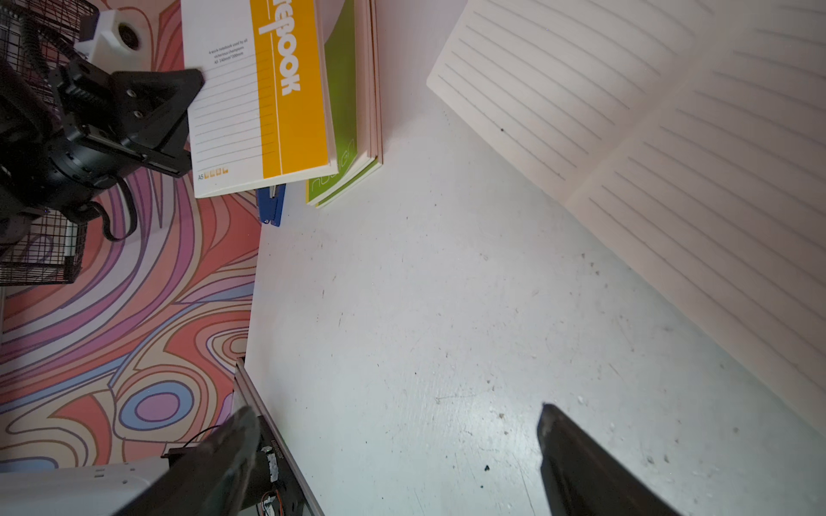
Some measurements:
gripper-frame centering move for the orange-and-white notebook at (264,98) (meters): left 0.122 and up 0.092
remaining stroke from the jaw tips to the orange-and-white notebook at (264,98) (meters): 0.223
